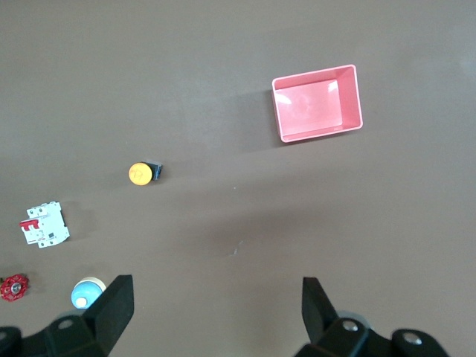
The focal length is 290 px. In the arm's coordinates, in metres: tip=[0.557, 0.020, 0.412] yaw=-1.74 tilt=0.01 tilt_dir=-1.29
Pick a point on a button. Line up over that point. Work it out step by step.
Button: pixel (140, 173)
Going straight down, the gripper lands at: (230, 186)
Error right in the picture ≈ -0.154 m
Error up in the picture ≈ 0.035 m
Picture right, in the arm's axes = (cos(yaw), sin(yaw)) = (cos(-1.74), sin(-1.74)) = (-0.168, -0.986)
Picture up, in the arm's axes = (-sin(yaw), cos(yaw)) = (0.986, -0.168)
Move = error right · picture right + error up · picture up = -0.154 · (-0.168, -0.986) + 0.035 · (0.986, -0.168) = (0.060, 0.146) m
Target = tip + move = (0.557, 0.020) + (0.060, 0.146) = (0.617, 0.166) m
Length of the move = √(0.060² + 0.146²) = 0.158 m
Lined up before the move (within 0.02 m)? 0.158 ≥ 0.02, so no
